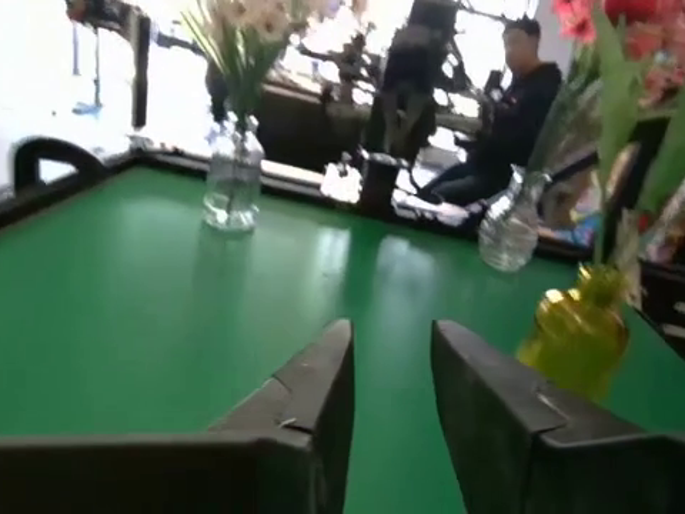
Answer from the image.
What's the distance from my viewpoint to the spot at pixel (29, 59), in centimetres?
411.7 centimetres.
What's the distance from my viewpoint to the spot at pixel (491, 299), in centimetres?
54.9 centimetres.
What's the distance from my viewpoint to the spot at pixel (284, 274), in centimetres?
48.5 centimetres.
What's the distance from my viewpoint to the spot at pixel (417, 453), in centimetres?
30.3 centimetres.
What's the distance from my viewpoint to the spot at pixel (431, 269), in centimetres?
58.8 centimetres.
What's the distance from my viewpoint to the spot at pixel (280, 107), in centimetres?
180.9 centimetres.
